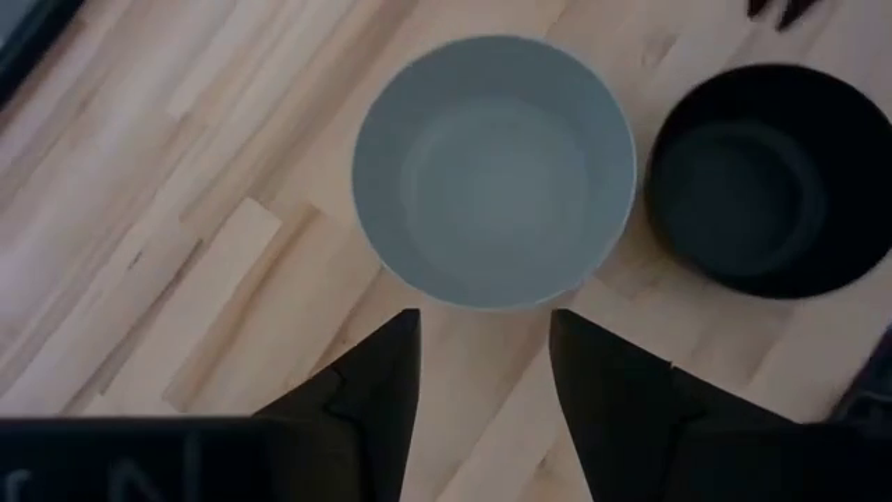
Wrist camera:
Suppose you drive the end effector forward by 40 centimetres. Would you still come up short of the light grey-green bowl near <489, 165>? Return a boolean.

false

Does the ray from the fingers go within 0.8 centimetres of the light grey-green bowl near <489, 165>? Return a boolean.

false

